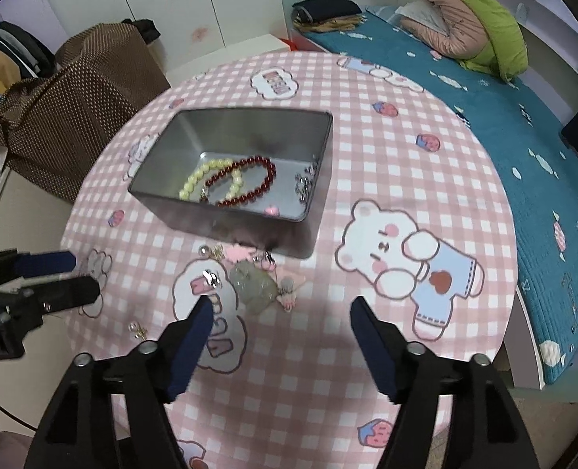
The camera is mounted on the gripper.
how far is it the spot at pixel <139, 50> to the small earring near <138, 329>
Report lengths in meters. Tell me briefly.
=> About 0.969 metres, straight-line.
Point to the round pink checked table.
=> <361, 177>
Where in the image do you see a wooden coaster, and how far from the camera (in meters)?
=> I can't spot any wooden coaster.
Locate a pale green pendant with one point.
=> <253, 286>
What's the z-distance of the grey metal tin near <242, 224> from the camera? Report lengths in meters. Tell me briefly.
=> 0.155 metres from the camera.
